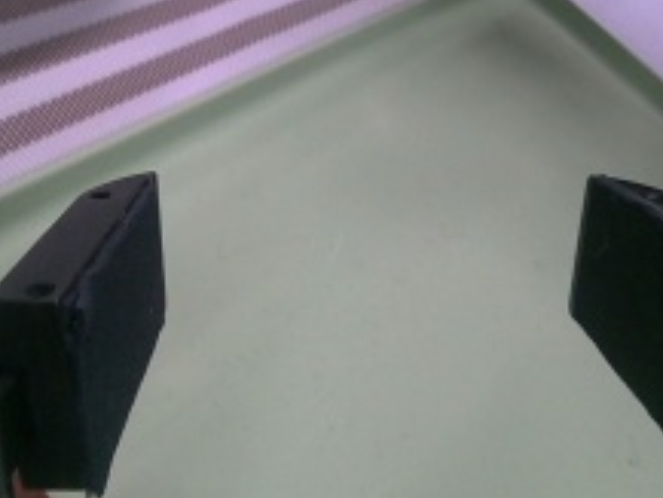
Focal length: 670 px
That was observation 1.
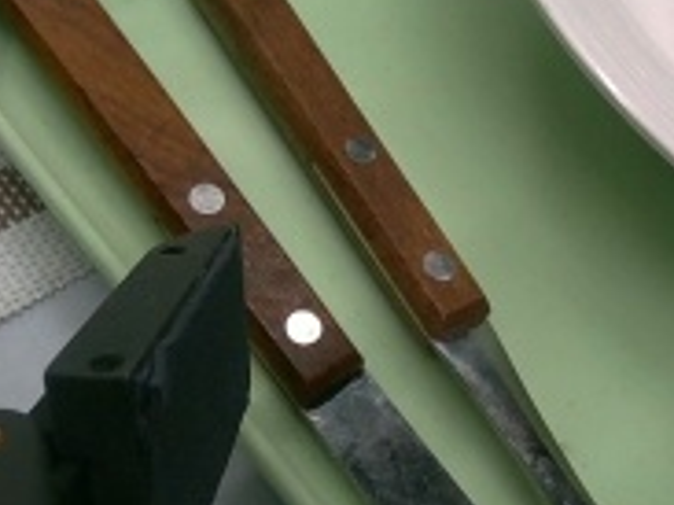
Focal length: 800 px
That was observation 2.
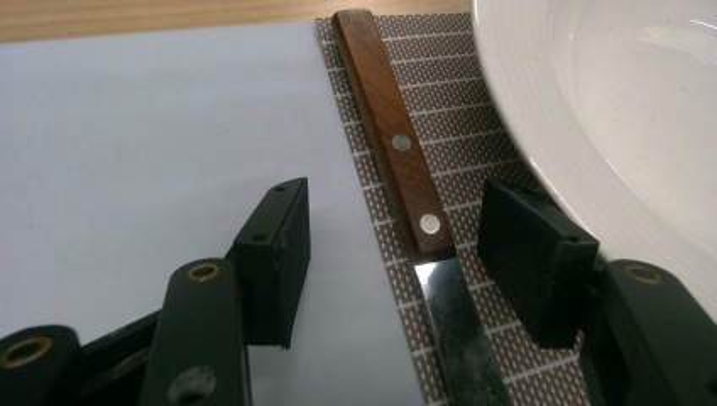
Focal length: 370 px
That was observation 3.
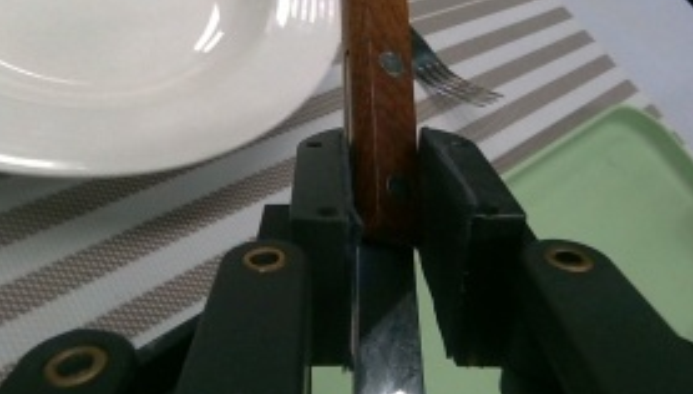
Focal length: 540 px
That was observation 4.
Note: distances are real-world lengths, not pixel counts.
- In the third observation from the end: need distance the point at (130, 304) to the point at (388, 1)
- 13.1 cm
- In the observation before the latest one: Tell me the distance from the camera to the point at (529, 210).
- 7.7 cm
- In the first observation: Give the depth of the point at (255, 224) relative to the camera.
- 20.5 cm
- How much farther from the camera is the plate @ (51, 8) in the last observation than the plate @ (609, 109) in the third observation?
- 6.8 cm
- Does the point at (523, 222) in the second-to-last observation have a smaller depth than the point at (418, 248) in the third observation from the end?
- Yes
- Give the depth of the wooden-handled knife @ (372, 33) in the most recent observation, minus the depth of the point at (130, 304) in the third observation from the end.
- 2.4 cm
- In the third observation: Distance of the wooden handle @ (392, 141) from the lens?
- 11.8 cm
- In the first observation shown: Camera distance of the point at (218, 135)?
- 21.7 cm
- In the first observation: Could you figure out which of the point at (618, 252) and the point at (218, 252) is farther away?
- The point at (218, 252)
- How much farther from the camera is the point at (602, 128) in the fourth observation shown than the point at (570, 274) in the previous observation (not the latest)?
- 25.9 cm
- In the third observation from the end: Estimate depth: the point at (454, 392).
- 14.0 cm
